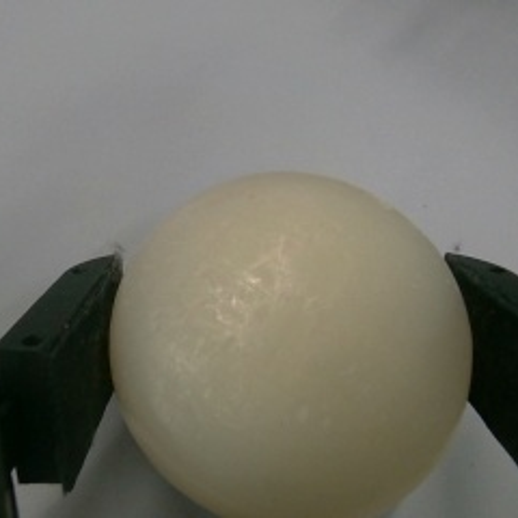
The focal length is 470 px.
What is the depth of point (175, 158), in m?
0.14
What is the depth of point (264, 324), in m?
0.07
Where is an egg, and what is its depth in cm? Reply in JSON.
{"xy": [292, 342], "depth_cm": 7.0}
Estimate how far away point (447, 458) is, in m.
0.10
